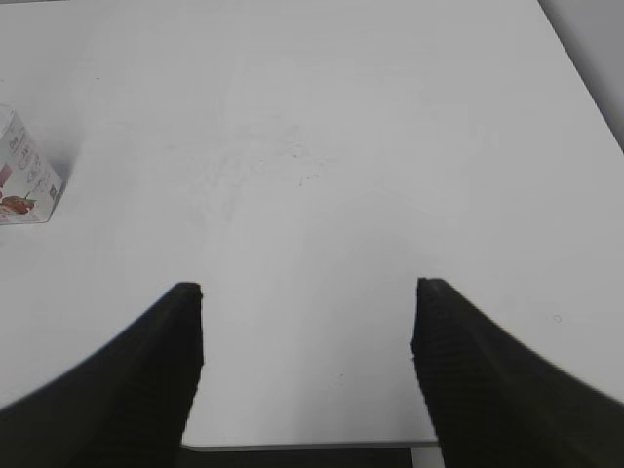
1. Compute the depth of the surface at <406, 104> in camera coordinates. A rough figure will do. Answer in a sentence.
From the look of it, the surface at <406, 104> is 50 cm from the camera.
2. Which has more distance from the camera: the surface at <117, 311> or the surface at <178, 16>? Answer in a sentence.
Of the surface at <178, 16> and the surface at <117, 311>, the one farther from the camera is the surface at <178, 16>.
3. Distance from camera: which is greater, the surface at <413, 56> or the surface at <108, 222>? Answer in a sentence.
Of the surface at <413, 56> and the surface at <108, 222>, the one farther from the camera is the surface at <413, 56>.
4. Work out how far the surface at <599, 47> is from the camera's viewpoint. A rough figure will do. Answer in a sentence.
The surface at <599, 47> is at a depth of 53 cm.
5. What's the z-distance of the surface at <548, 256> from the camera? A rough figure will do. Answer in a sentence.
Seen from the camera, the surface at <548, 256> lies at a depth of 38 cm.
